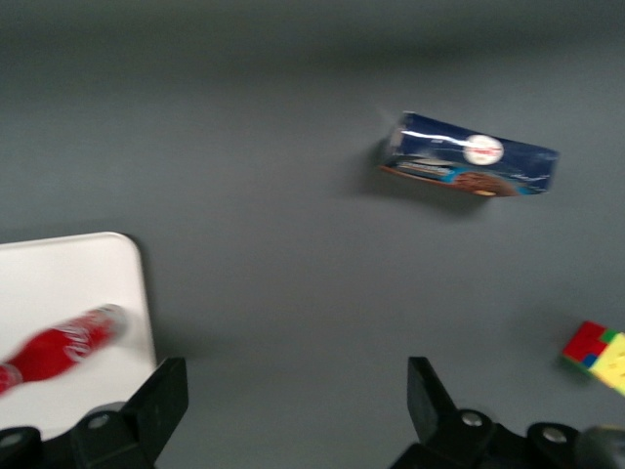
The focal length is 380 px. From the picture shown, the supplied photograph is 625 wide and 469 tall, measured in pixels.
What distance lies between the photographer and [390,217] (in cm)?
48.6

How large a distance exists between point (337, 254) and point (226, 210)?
154 mm

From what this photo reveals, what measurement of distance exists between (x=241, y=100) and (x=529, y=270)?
0.434 m

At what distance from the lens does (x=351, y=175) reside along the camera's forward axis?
0.483 metres

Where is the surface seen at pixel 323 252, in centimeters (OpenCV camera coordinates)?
(0.8, 2.3, 48.7)

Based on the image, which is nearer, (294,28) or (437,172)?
(437,172)

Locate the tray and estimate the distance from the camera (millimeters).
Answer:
[89, 275], 484 millimeters

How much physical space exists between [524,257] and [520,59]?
0.256m

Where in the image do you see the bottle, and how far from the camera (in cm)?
(58, 346), 37.2 cm

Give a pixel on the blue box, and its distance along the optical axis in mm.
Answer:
[471,157], 359 mm

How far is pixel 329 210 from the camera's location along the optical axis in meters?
0.485

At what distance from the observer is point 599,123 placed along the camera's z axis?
19.01 inches

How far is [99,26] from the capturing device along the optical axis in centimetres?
47.0

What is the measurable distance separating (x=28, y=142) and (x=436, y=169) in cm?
50.5

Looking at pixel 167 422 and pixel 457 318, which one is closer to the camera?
pixel 167 422

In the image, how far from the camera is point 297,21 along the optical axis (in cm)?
47.3

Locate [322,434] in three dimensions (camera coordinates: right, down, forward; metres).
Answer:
(0.007, 0.266, 0.498)

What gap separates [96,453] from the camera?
85 millimetres

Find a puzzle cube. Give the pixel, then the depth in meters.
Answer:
[598, 355], 0.444 meters

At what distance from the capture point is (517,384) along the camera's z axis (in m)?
0.498

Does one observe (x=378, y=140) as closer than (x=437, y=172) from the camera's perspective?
No
